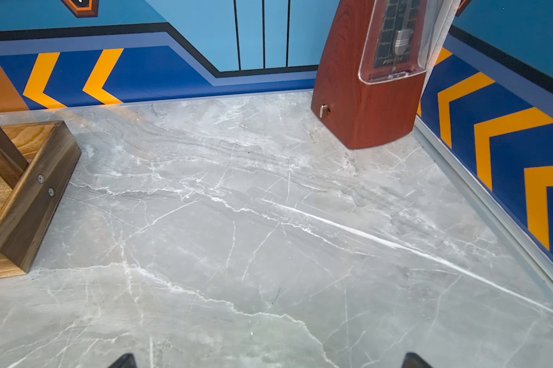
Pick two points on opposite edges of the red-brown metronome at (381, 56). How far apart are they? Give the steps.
True size ≈ 11.3 cm
Opposite edges: (328, 36), (429, 75)
Size in pixels = √((429 - 328)² + (75 - 36)²) = 108 px
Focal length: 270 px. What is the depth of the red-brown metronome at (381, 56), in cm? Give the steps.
Distance from the camera = focal length × true size / size in pixels = 270 × 11.3 / 108 = 28.2 cm
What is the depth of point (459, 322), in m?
0.179
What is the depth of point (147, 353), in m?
0.169
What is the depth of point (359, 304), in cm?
18.8
